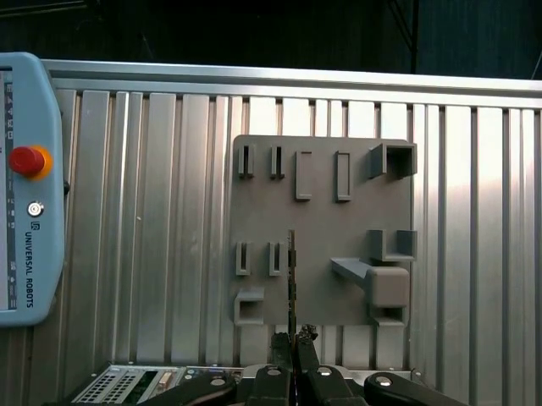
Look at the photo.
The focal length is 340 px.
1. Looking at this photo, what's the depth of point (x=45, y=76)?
Roughly 0.358 m
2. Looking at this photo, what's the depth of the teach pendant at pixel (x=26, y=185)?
Roughly 0.348 m
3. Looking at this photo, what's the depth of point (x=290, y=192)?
Roughly 0.385 m
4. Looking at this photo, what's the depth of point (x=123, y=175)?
Roughly 0.386 m
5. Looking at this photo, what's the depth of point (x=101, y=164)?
Roughly 0.385 m
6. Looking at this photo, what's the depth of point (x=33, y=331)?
Roughly 0.375 m
